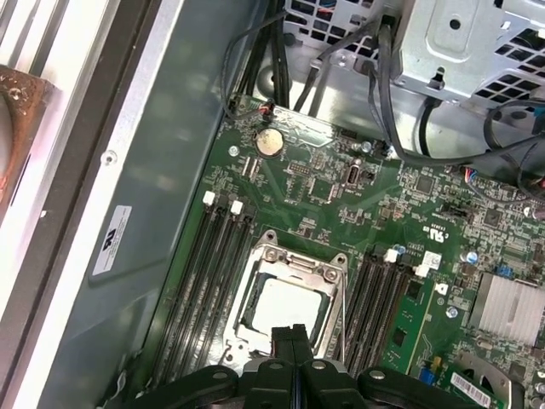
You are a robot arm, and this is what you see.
(1) Which one is closer to the lens, the round silver coin battery or the grey metal drive cage, in this image?
Solution: grey metal drive cage
(2) how wide would u say the round silver coin battery is
I need it in cm.
Solution: 2.1
(3) Please compute the straight-line distance between the grey metal drive cage at (477, 43) and the round silver coin battery at (270, 141). I need it in cm.
Solution: 13.8
